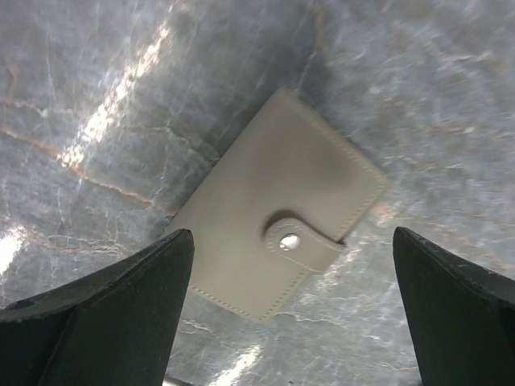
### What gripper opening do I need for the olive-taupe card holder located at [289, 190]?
8 centimetres

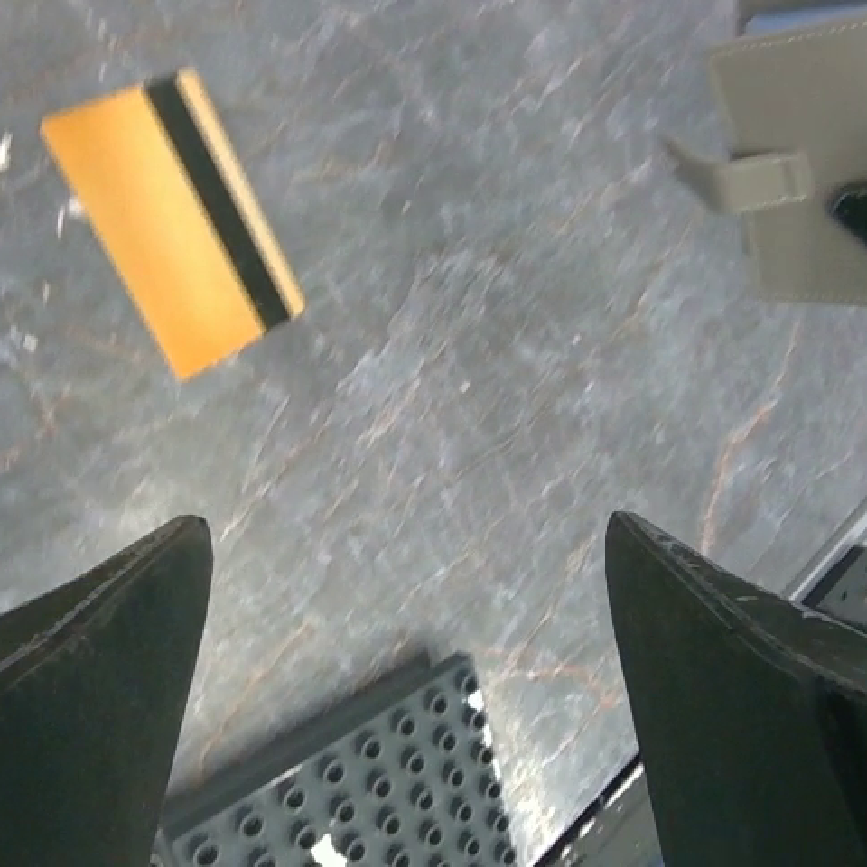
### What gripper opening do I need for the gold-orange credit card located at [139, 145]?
5 centimetres

